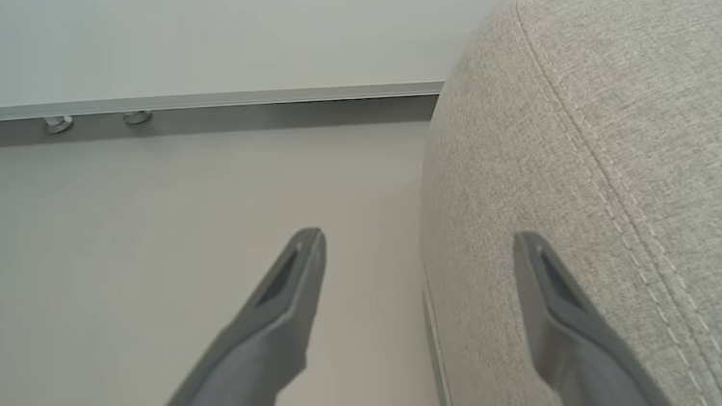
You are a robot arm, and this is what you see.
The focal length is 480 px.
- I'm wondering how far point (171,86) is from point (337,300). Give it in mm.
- ~350 millimeters.
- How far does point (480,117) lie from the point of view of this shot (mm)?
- ~238 millimeters.
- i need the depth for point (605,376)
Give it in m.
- ~0.069 meters.
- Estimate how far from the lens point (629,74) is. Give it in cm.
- ~18.1 centimeters.
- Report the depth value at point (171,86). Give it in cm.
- ~61.7 centimeters.
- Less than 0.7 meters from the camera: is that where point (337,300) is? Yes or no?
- Yes.
